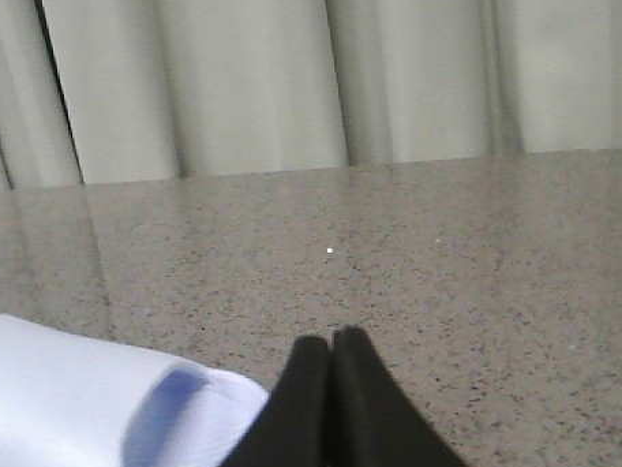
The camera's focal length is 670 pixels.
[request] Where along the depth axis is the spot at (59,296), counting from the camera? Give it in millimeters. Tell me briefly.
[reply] The depth of the spot at (59,296) is 427 millimeters.
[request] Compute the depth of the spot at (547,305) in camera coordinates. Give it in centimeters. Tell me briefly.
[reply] The estimated depth of the spot at (547,305) from the camera is 35.1 centimeters.
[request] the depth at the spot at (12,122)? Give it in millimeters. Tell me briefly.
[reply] In camera coordinates, the spot at (12,122) has a depth of 659 millimeters.
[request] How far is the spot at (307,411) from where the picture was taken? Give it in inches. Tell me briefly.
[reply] The estimated depth of the spot at (307,411) from the camera is 3.5 inches.
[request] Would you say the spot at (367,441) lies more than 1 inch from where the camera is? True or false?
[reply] True.
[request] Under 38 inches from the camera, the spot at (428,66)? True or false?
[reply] True.
